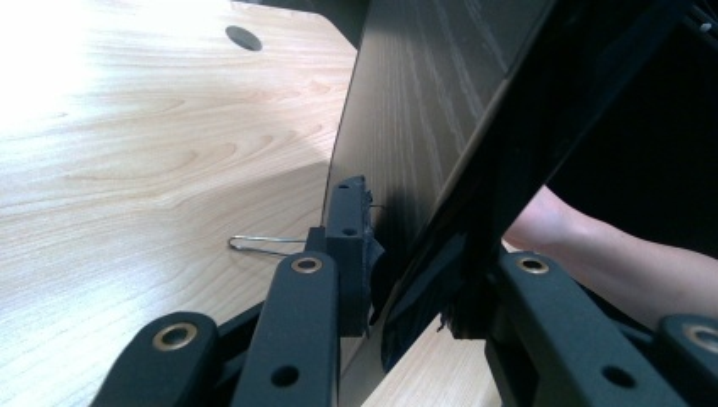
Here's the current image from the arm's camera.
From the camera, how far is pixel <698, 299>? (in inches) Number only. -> 13.2
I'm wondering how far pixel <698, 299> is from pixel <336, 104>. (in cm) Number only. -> 44.5
